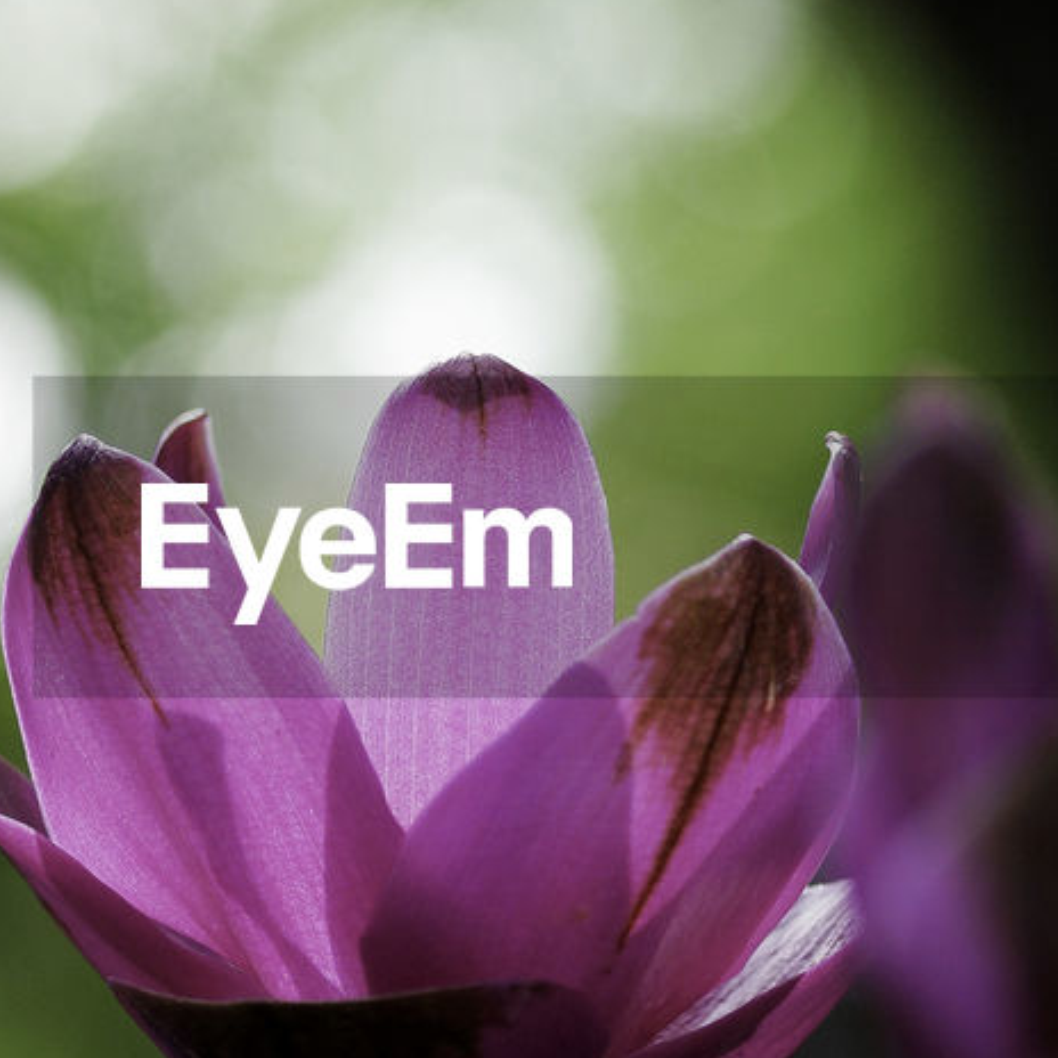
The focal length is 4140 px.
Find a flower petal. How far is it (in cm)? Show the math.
Position in the image: (190, 742)
Endpoints: (39, 502), (347, 986)
Apparent span = √((347 − 39)² + (986 − 502)²) = 574 px
Actual span ≈ 3.7 cm
Distance from the camera = focal length × actual span ÷ apparent span = 4140 × 3.7 ÷ 574 = 26.7 cm
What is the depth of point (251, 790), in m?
0.269
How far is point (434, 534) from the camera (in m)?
0.286
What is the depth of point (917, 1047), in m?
0.313
